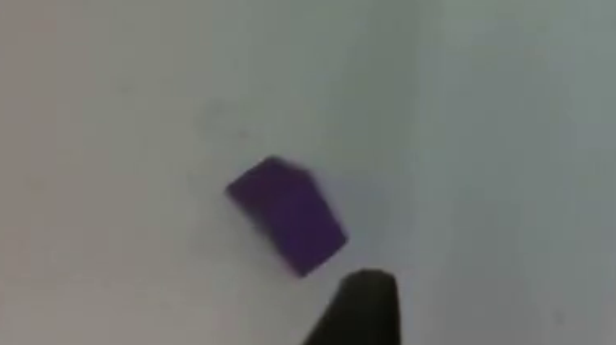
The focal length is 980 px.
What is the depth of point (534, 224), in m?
0.48
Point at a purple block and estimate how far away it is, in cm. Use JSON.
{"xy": [286, 214], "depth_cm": 44.1}
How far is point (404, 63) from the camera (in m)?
0.53
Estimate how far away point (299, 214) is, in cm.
44.4
